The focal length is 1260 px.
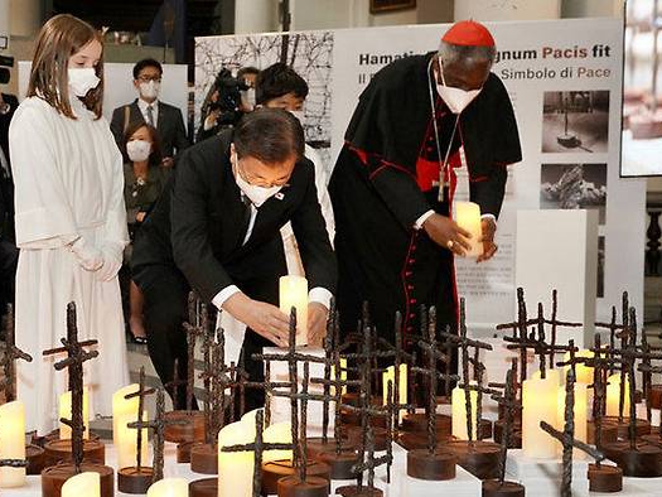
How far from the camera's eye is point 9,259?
847 cm

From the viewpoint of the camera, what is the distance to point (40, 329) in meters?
4.47

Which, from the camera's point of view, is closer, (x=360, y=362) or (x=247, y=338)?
(x=360, y=362)

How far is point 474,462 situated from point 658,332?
7191 mm

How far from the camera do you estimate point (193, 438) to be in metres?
3.28

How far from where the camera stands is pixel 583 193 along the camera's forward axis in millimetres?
7064

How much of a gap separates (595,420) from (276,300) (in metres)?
1.56

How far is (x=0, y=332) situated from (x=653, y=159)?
183 inches

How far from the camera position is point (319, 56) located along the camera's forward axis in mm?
7289

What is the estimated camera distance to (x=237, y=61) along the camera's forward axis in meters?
7.62

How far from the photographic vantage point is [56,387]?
14.7 feet

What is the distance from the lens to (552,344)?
363 centimetres

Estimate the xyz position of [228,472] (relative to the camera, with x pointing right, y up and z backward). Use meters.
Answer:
(-0.21, -0.47, -2.62)

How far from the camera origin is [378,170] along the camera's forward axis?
484cm

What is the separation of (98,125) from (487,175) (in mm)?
1515

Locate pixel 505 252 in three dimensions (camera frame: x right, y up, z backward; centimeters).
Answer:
(97, -2, -700)

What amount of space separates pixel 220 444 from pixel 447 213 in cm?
242

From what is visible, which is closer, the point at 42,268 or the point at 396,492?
the point at 396,492

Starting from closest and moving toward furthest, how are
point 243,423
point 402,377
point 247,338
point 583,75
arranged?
point 243,423 → point 402,377 → point 247,338 → point 583,75

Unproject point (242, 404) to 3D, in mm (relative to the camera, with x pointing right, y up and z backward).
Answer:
(-234, -412, -3326)

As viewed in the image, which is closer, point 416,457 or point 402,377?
point 416,457

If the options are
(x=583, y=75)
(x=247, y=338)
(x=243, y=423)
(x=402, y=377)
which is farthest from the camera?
(x=583, y=75)

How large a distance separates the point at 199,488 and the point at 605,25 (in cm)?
495
